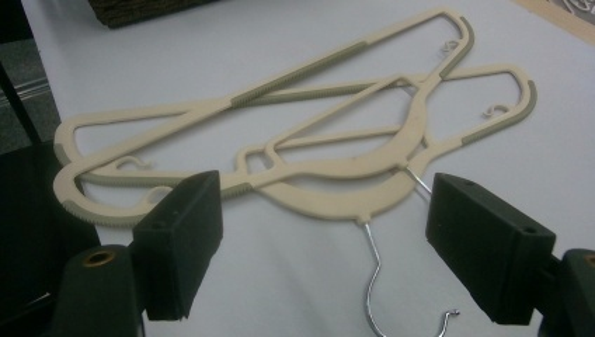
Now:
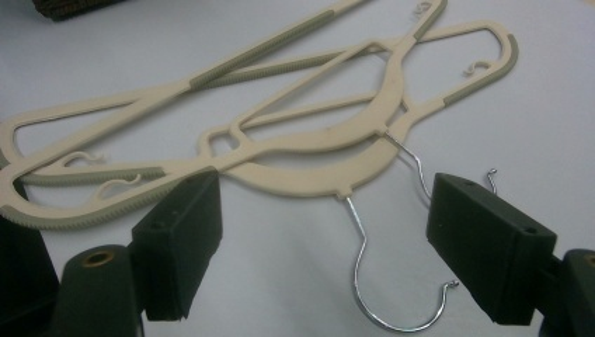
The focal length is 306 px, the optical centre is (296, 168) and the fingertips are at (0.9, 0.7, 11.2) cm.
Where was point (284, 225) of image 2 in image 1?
[307, 244]
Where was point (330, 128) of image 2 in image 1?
[355, 157]
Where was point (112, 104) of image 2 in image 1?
[161, 114]
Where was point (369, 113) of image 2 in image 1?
[392, 146]
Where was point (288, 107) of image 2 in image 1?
[319, 133]
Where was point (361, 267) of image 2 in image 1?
[373, 289]
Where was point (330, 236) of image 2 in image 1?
[348, 258]
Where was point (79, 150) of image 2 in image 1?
[130, 155]
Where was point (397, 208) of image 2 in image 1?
[410, 238]
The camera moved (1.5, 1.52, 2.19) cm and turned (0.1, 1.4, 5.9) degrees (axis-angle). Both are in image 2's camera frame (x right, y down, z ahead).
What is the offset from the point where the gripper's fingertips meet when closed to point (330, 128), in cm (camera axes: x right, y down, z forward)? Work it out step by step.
In image 1: (355, 157)
Lens distortion: small
Without the rotation = (355, 157) rotated by (-0.1, -1.4, -5.9) degrees = (346, 152)
Disparity in y = 152 - 128 = 24 px
Pixels from centre = 152 - 168 = -16 px
Depth = (focal length · move down - pixels from centre · move ahead) / disparity = (306 · 1.52 - (-16) · 2.19) / 24 = (465.12 - (-35.04)) / 24 = 500.16 / 24 = 20.8 cm
Right of the camera = (x - centre x) · depth / focal length = (330 - 296) · 20.8 / 306 = 2.3 cm
Down from the camera = (y - centre y) · depth / focal length = (128 - 168) · 20.8 / 306 = -2.7 cm
From the fingertips = (right, down, depth) - fingertips = (2.3, -2.7, 20.8) - (0.9, 0.7, 11.2) = (1.4, -3.4, 9.6) cm
Between the fingers? no
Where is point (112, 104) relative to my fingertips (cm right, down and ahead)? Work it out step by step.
In image 1: (161, 114)
Lens distortion: small
Without the rotation = (161, 114) rotated by (-0.1, -1.4, -5.9) degrees = (147, 129)
Disparity in x = 147 - 112 = 35 px
Pixels from centre = 147 - 296 = -149 px
Depth = (focal length · move right - pixels from centre · move ahead) / disparity = (306 · 1.5 - (-149) · 2.19) / 35 = (459 - (-326.31)) / 35 = 785.31 / 35 = 22.4 cm
Right of the camera = (x - centre x) · depth / focal length = (112 - 296) · 22.4 / 306 = -13.5 cm
Down from the camera = (y - centre y) · depth / focal length = (104 - 168) · 22.4 / 306 = -4.7 cm
From the fingertips = (right, down, depth) - fingertips = (-13.5, -4.7, 22.4) - (0.9, 0.7, 11.2) = (-14.4, -5.4, 11.2) cm
Between the fingers? no
